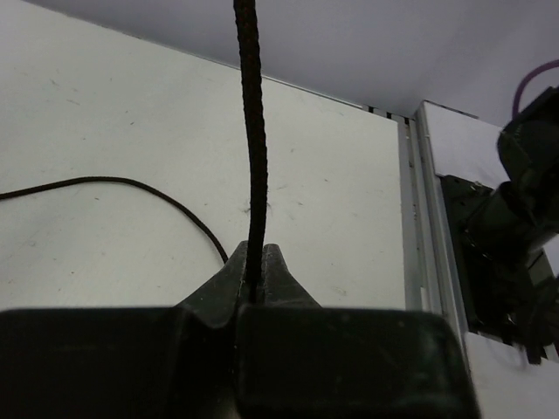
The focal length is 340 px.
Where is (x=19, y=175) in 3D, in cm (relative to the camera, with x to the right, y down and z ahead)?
(-21.1, -3.1, 28.3)

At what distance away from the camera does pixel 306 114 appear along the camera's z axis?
17.76 inches

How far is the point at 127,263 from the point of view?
0.826 ft

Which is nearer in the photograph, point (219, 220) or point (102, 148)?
point (219, 220)

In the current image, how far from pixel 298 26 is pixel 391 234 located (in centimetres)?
34.5

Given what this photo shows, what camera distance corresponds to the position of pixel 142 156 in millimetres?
330

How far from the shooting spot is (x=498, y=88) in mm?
509

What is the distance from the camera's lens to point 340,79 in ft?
1.758

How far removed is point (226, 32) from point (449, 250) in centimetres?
44.0

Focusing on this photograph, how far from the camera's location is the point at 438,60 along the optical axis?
0.497 metres

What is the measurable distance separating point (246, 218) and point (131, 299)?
0.117m

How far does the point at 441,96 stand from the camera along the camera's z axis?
53.3 cm

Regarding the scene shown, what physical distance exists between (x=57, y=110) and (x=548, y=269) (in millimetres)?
537

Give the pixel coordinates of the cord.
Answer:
[254, 131]

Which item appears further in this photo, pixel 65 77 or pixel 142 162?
pixel 65 77

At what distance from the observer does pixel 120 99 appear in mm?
384

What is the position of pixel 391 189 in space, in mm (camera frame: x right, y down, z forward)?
(133, -26, 382)

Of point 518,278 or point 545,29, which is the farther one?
point 545,29
